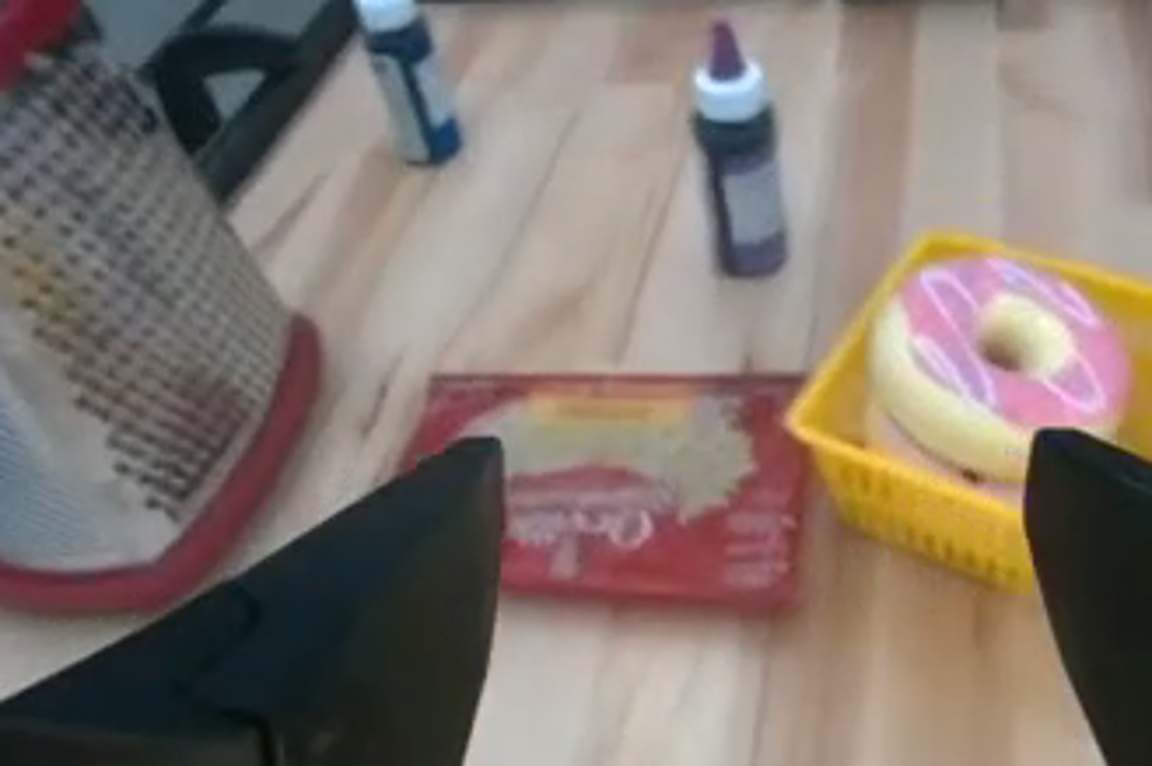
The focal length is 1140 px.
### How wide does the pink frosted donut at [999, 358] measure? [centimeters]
7.8

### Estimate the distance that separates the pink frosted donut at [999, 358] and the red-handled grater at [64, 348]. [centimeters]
30.3

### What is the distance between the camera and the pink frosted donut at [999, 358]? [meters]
0.378

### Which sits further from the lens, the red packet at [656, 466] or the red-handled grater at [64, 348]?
red packet

